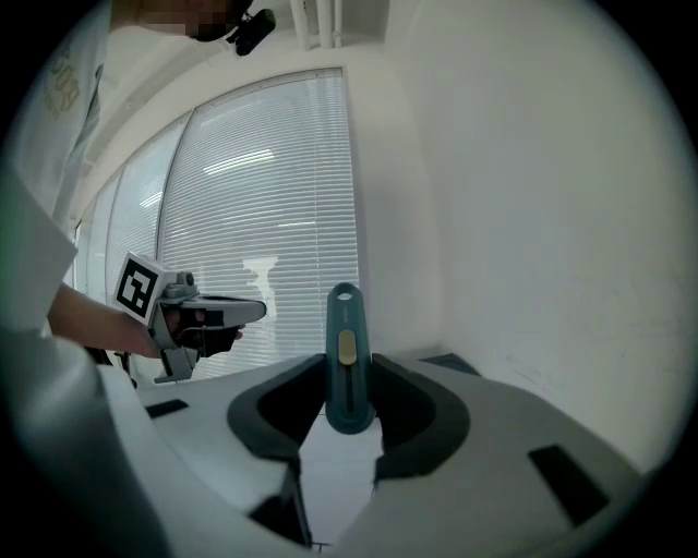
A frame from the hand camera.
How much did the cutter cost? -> Can't tell from the photo.
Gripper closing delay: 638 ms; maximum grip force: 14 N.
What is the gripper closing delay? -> 638 ms
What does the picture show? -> A gripper with black fingers holds a dark teal utility knife with a yellow slider, while a person in a white top holds another gripper device near a window with blinds.
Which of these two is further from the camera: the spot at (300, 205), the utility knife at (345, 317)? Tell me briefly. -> The spot at (300, 205) is the farther one.
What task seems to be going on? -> Handling a utility knife with a gripper.
